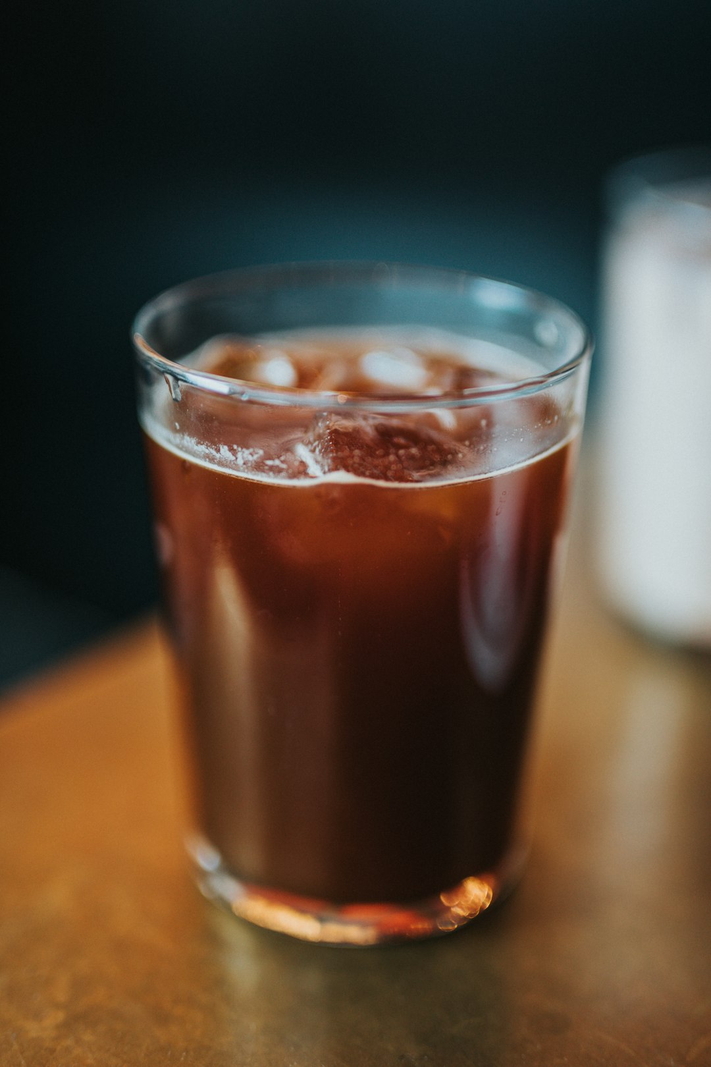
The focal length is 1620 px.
Q1. Quick check: the glass of iced coffee on table at pixel (357,578) wider than 3 cm?
A: Yes
B: No
A1. A

Q2. How long is the thick glass base at pixel (354,915) at its longest point?
A: 13.5 cm
B: 8.8 cm
C: 20.6 cm
D: 5.7 cm
A2. D

Q3. Looking at this photo, what's the depth of the ice cube at pixel (382,448)?
A: 27.2 cm
B: 15.3 cm
A3. A

Q4. how long is the thing, the glass of iced coffee on table at pixel (357,578)
A: 7.2 cm
B: 20.7 cm
C: 12.2 cm
A4. C

Q5. How far away does the thick glass base at pixel (354,915) sit from the point where this was shot?
A: 45.7 cm
B: 30.7 cm
C: 68.1 cm
D: 101.4 cm
A5. B

